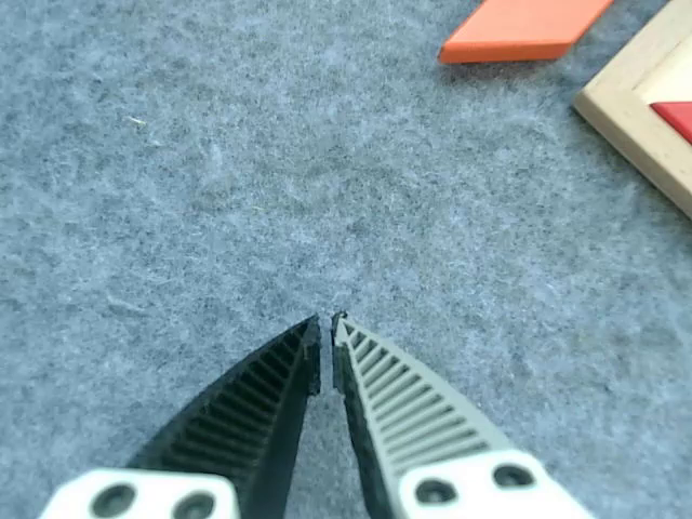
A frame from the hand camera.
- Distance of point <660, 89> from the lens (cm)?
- Roughly 13.1 cm from the viewpoint.
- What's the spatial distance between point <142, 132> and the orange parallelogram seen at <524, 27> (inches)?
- Best guess: 4.3 in.
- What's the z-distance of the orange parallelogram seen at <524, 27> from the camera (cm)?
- About 12.7 cm from the camera.
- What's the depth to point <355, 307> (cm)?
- Estimated at 13.4 cm.
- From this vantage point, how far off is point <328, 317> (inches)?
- Roughly 5.3 in.
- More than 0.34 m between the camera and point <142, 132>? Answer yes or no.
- No
